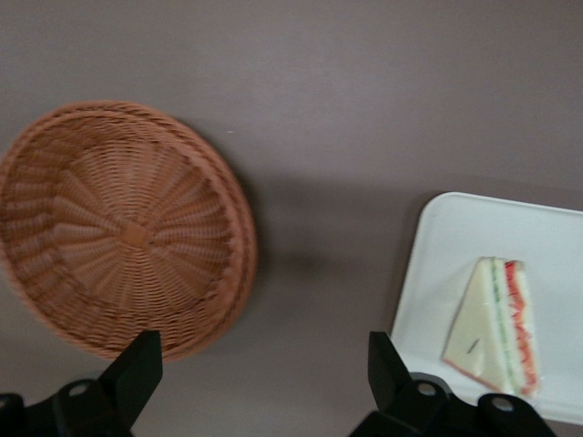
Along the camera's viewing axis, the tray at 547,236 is 396 mm out.
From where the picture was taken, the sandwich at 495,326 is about 364 mm away.
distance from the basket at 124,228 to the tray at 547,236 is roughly 486 mm
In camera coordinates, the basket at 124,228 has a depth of 415 mm.
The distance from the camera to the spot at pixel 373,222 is 408 mm.
